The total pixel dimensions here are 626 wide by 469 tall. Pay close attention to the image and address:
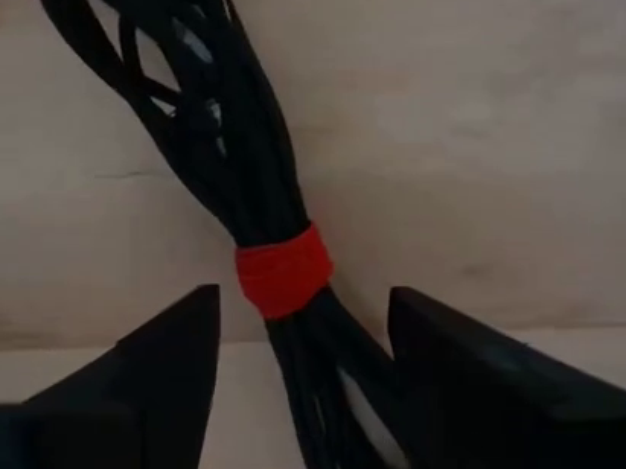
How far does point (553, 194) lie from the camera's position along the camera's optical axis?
0.139 metres

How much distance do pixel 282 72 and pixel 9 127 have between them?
0.084m

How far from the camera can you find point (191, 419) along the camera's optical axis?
0.079 m

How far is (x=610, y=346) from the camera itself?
0.150m

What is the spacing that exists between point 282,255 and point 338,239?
2.2 cm

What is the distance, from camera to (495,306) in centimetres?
14.7

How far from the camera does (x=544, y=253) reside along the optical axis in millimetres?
143

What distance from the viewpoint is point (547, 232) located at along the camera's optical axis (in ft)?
0.464

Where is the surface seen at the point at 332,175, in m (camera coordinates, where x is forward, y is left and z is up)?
(0.142, -0.005, 0.017)

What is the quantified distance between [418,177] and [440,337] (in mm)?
64

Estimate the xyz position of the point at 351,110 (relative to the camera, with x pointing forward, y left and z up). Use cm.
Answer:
(13.5, -1.0, 3.4)

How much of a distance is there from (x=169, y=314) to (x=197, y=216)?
0.067m

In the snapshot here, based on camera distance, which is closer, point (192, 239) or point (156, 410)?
point (156, 410)

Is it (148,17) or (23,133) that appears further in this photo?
(23,133)

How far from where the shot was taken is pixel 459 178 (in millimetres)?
138

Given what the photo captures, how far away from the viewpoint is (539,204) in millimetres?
140

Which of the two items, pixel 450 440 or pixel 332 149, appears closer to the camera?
pixel 450 440
